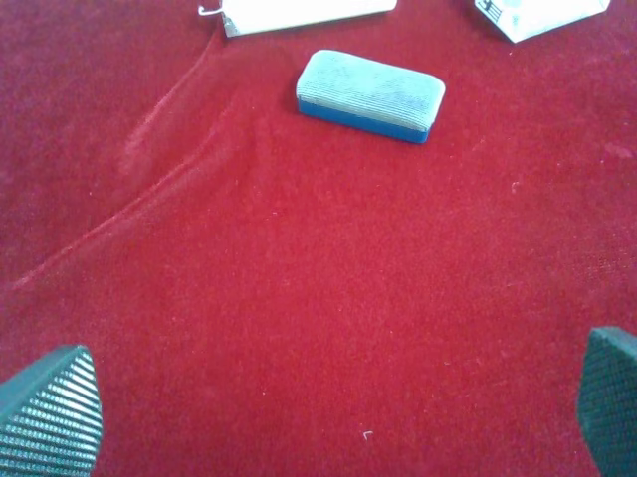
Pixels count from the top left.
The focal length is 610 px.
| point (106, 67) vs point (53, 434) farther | point (106, 67) |
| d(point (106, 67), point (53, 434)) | 47.7 cm |
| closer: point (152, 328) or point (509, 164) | point (152, 328) |
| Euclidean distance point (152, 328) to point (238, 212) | 10.3 cm |
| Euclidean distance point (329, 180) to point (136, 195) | 14.2 cm |
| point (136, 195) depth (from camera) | 44.6 cm |
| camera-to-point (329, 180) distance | 45.6 cm |
